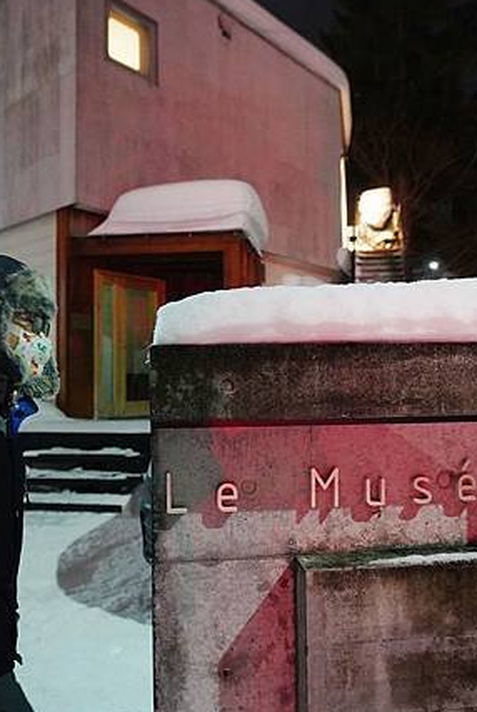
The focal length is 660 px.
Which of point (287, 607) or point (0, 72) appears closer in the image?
point (287, 607)

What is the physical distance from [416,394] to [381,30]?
29002 millimetres

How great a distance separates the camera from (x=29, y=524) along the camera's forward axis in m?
6.68

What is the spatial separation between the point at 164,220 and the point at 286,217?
5.26 m

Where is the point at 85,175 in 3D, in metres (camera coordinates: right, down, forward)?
(-2.41, -2.84, 10.33)

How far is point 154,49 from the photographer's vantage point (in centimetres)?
1165

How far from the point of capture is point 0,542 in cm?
174

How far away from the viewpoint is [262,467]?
2.44m

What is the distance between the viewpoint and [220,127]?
13145 mm

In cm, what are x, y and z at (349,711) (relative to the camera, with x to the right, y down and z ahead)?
(39, 125, 233)

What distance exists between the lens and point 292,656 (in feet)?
7.91

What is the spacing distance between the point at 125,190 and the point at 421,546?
962cm

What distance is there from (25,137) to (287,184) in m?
6.12

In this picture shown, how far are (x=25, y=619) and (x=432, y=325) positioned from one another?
11.8ft

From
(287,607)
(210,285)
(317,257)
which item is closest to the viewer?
(287,607)

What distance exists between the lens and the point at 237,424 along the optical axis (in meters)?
2.43

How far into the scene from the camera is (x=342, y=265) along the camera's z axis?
17106 millimetres

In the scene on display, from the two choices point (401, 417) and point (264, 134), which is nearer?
point (401, 417)

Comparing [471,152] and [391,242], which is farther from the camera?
[471,152]

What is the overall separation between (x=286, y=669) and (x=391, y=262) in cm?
1476

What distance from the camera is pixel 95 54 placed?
10.5 m

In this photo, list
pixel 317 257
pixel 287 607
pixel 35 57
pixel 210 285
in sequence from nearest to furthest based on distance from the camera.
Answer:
pixel 287 607, pixel 35 57, pixel 210 285, pixel 317 257

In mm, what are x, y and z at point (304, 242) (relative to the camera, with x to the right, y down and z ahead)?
(1554, -2675, 15487)
